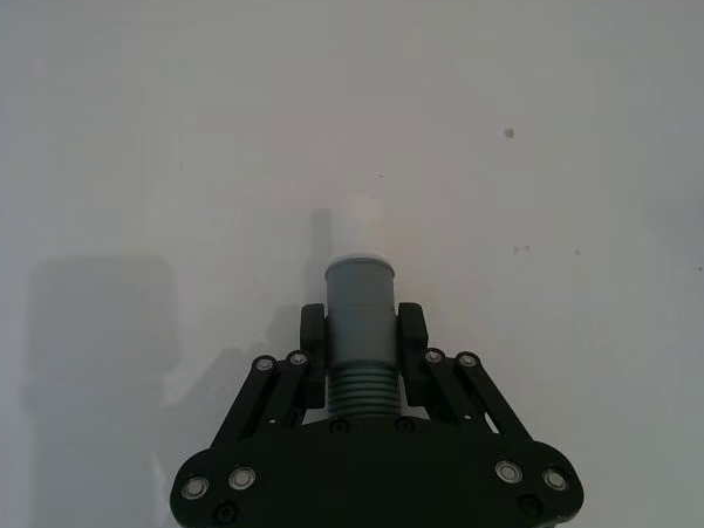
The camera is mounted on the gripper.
- measured depth of the straight grey pipe: 155 mm
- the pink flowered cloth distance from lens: not visible
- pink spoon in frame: no
- point (x=371, y=234) camera distance: 170 mm
- point (x=349, y=83) range from camera: 217 mm
